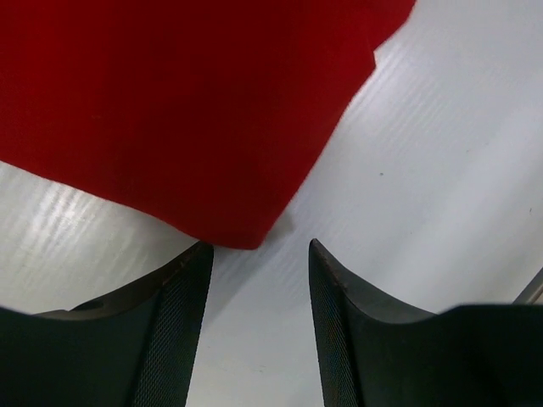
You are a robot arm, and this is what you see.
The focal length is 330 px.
depth from camera for the surface at [83, 214]
Use millimeters. Leave out the unit. -> 129
Need to know the nearer one: the surface at [464, 262] or the surface at [388, 228]. -> surface at [388, 228]
Length of the straight line joining the surface at [182, 335] and the surface at [496, 138], in millimeters? Leave out the unit. -> 188
how far away is the surface at [118, 131] from the camera in this shot
Use millimeters. Leave out the unit. -> 121
